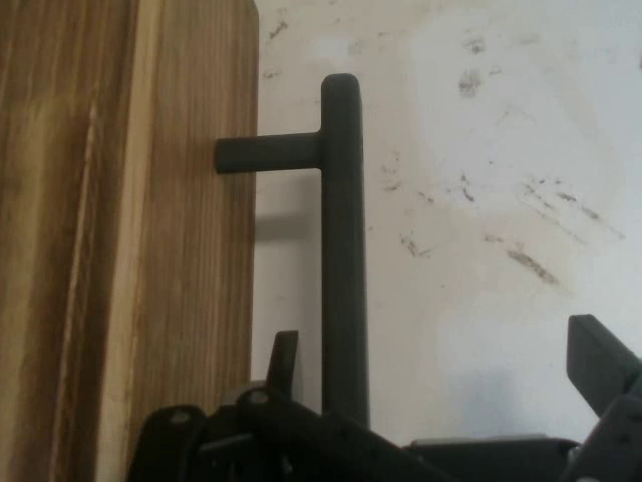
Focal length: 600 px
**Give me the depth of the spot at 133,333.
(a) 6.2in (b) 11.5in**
a

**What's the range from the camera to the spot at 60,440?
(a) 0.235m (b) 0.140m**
b

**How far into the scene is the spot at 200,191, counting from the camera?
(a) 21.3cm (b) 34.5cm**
a

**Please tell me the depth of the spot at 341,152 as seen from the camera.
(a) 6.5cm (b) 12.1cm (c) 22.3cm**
c

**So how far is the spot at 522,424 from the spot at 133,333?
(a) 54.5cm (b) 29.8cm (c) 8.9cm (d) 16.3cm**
d

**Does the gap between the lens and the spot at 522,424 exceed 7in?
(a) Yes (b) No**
a

